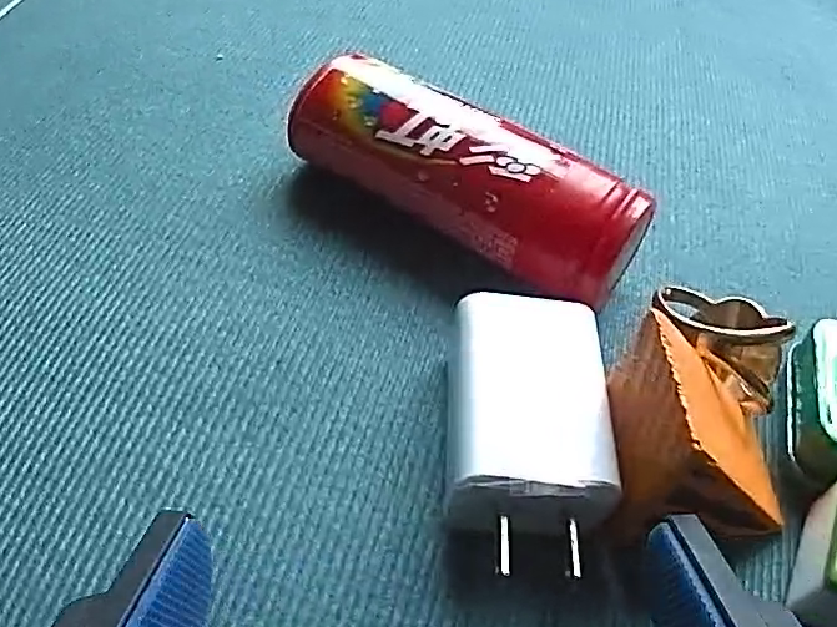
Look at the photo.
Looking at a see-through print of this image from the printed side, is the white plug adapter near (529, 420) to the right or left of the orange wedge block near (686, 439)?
left

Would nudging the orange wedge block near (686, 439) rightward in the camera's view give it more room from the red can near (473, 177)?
yes

